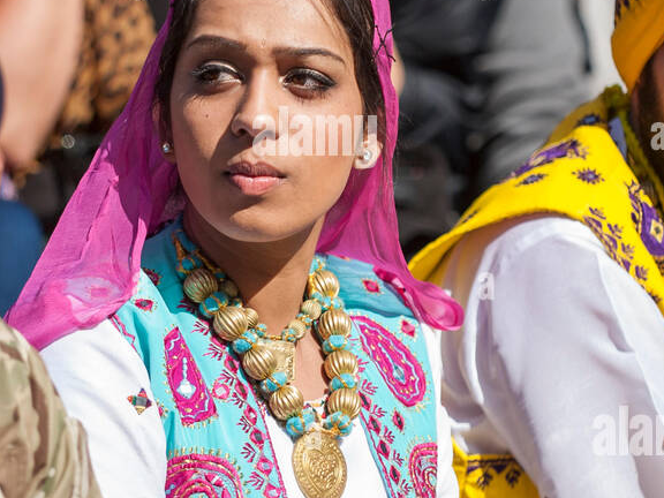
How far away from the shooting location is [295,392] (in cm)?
253

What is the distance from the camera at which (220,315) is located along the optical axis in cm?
253

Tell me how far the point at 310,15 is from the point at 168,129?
1.01 feet

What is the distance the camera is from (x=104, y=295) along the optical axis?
246 cm

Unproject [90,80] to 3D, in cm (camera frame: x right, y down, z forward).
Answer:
(-60, -42, 400)

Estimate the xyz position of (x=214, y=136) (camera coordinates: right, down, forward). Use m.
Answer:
(-0.18, -0.17, 2.45)

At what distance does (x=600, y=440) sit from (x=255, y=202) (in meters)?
0.77

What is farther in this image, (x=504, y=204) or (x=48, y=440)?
(x=504, y=204)

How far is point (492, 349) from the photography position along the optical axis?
9.32 feet

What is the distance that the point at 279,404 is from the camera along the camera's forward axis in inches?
99.3

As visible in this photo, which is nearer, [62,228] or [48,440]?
[48,440]

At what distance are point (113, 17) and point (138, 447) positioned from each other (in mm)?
1844

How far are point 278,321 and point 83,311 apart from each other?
36 centimetres

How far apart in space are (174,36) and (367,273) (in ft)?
1.80

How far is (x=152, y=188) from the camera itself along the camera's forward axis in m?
2.66

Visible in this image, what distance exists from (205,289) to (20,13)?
143 cm

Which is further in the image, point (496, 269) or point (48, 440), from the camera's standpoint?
point (496, 269)

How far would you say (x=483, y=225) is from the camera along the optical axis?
9.58ft

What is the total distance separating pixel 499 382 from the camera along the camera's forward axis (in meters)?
2.84

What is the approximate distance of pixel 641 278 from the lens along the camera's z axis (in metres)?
2.89

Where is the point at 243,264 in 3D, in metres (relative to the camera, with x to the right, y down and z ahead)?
(-0.14, 0.02, 2.58)
